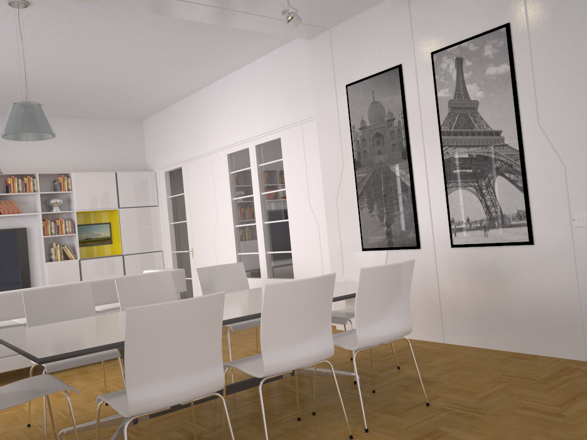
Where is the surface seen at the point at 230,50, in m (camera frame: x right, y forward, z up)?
(-0.80, 7.01, 2.14)

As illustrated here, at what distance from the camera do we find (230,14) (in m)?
5.41

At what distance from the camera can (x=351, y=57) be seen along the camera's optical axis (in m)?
5.82

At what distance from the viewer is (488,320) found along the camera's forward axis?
474 centimetres

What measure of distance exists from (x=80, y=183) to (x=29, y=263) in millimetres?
1530

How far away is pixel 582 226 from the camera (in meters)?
4.05

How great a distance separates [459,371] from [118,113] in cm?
778

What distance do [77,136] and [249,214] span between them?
13.0 ft

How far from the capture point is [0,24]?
18.4ft

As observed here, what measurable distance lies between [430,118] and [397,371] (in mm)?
2283

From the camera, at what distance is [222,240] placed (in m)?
8.53

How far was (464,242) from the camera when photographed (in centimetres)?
485

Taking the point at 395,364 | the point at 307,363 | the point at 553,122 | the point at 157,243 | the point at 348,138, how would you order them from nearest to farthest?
1. the point at 307,363
2. the point at 553,122
3. the point at 395,364
4. the point at 348,138
5. the point at 157,243

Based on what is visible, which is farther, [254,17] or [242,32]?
[242,32]

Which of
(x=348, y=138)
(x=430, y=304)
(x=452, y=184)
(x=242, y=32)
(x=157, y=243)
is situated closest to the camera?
(x=452, y=184)

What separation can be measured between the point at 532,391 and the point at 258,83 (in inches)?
209

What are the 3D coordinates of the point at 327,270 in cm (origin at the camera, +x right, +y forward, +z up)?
(40, 663, -60)

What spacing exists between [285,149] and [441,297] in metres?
2.97

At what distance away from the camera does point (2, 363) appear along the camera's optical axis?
17.1ft

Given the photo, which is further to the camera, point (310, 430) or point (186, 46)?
point (186, 46)

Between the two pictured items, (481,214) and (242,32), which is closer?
(481,214)

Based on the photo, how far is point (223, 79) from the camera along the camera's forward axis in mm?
8208

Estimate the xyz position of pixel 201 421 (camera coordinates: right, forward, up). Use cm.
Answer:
(-60, 365, -131)
